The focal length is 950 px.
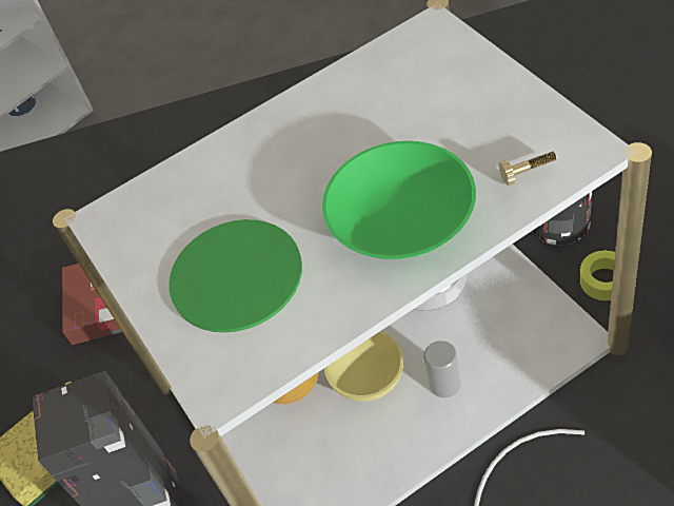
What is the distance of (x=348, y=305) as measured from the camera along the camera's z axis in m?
0.697

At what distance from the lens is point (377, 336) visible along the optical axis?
0.975 meters

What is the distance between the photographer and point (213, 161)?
81.2 centimetres

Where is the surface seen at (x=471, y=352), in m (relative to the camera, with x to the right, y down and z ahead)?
(0.137, 0.101, 0.972)

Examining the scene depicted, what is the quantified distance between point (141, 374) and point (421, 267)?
0.448 metres

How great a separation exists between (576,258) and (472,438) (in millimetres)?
244

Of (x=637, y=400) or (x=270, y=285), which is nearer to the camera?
(x=270, y=285)

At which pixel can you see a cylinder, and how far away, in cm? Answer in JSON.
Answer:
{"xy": [442, 369], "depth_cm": 90.1}

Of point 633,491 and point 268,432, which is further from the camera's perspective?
point 268,432

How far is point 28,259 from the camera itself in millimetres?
1171

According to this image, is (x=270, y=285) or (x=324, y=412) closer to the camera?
(x=270, y=285)

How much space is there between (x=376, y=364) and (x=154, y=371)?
22.8cm

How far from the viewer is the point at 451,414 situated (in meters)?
0.933

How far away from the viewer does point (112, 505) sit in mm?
846

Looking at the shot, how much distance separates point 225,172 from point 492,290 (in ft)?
1.152

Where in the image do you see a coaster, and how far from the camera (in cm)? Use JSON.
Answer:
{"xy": [235, 275], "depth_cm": 72.7}

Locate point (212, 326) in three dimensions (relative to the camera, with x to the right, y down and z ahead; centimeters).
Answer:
(-9.2, 5.4, 70.1)

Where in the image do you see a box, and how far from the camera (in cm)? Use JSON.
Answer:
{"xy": [101, 447], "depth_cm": 77.3}

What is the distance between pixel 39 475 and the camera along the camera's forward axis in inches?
37.31

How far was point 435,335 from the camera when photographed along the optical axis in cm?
99.1
